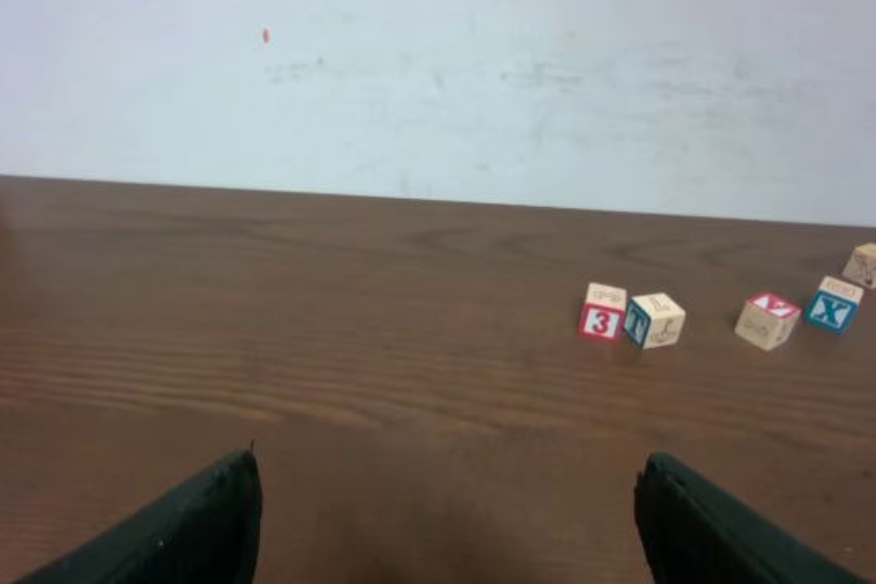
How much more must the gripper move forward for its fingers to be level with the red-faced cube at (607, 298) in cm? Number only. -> 28.5
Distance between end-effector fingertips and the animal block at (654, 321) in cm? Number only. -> 32.2
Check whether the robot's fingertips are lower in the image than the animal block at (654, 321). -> yes
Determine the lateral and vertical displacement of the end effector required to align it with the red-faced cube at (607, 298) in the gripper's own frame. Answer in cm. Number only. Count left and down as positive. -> (-11.8, 10.7)
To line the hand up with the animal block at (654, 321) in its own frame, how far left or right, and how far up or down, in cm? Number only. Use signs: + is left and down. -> (-14.7, 11.4)
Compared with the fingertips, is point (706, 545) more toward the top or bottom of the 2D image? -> bottom
